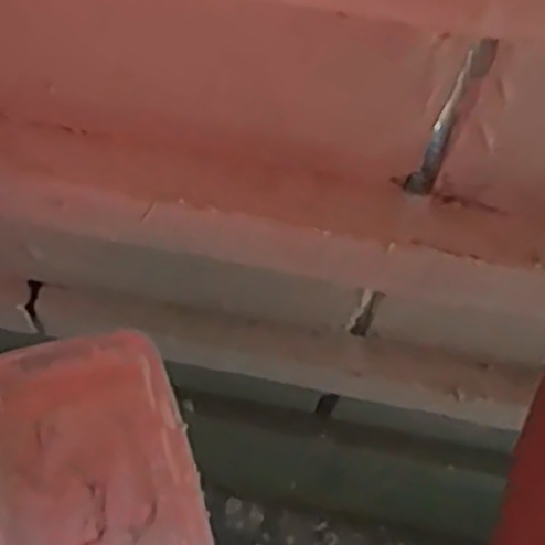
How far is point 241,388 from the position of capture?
1.090 metres

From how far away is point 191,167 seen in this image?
1.939 feet

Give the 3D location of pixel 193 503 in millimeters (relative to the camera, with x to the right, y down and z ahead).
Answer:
(-45, 131, 468)

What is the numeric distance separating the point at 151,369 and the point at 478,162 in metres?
0.246

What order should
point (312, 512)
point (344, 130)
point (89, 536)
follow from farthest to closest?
1. point (312, 512)
2. point (344, 130)
3. point (89, 536)

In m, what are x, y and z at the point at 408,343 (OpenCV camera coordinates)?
(0.129, 0.069, 0.821)

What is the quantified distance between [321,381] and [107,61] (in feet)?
1.334

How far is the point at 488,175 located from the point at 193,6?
0.748 feet

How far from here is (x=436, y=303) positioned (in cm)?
80.4

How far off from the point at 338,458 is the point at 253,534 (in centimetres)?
20.9

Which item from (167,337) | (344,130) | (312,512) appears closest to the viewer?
(344,130)

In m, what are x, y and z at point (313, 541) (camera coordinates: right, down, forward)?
(0.072, 0.491, 1.541)

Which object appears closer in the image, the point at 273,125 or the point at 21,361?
the point at 21,361

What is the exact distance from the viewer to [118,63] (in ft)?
1.911

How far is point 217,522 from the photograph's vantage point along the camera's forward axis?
4.992 ft

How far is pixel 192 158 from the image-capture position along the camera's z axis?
590 mm

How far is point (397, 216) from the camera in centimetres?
58.9

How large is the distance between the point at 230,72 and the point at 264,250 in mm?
132

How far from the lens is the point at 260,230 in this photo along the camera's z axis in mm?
597

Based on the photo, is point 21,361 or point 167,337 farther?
point 167,337

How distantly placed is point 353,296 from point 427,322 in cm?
9.2

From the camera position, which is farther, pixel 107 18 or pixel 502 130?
pixel 107 18

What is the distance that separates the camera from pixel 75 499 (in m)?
0.484
